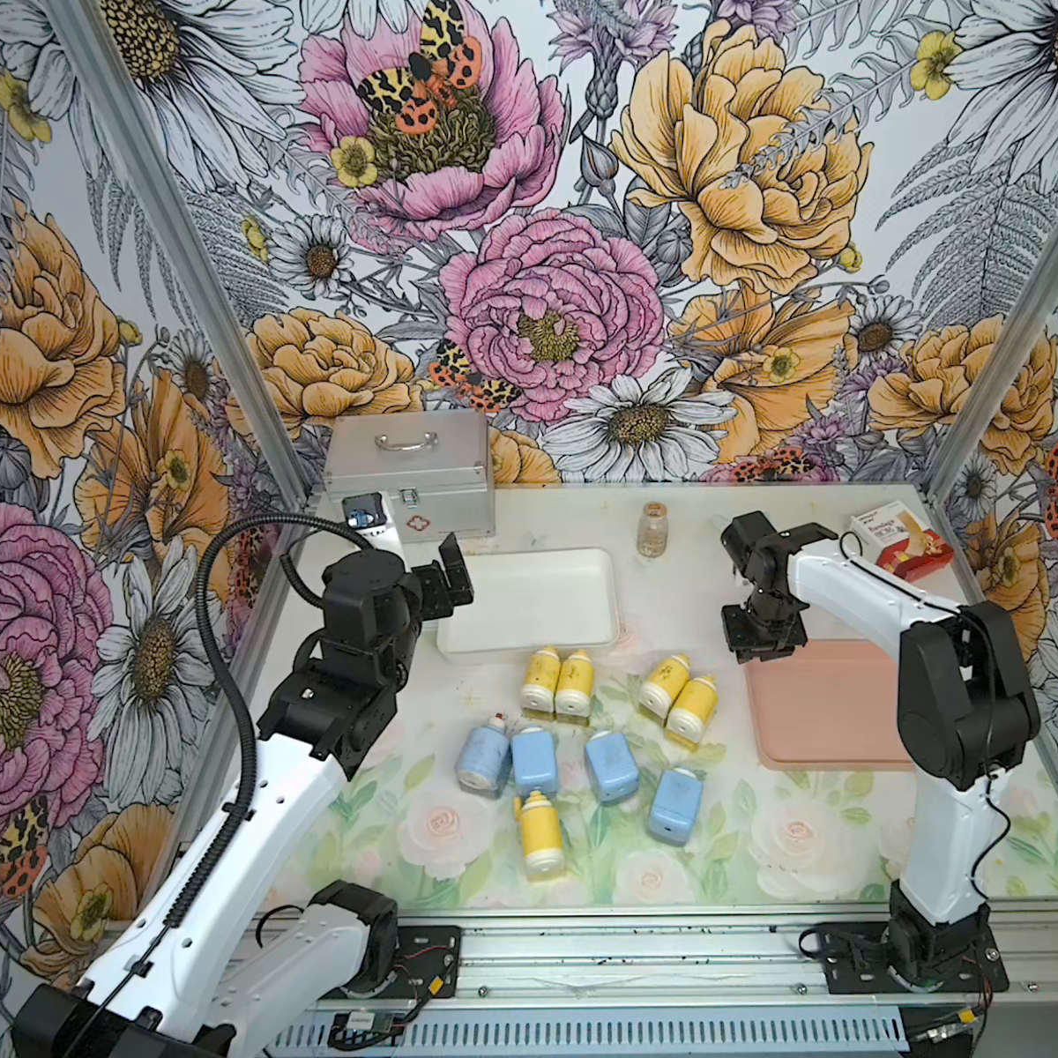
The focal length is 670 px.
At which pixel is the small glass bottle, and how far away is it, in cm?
(652, 530), 111.6 cm
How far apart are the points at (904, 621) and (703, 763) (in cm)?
42.8
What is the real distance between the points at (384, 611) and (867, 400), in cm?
92.0
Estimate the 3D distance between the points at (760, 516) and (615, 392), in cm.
40.3
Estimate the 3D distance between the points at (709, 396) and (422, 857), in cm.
81.3
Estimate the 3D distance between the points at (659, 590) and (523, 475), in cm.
35.2
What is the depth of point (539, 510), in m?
1.221
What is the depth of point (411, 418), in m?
1.151
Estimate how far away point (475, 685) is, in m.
0.983
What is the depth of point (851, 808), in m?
0.870
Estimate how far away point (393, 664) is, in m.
0.571
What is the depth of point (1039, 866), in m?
0.827
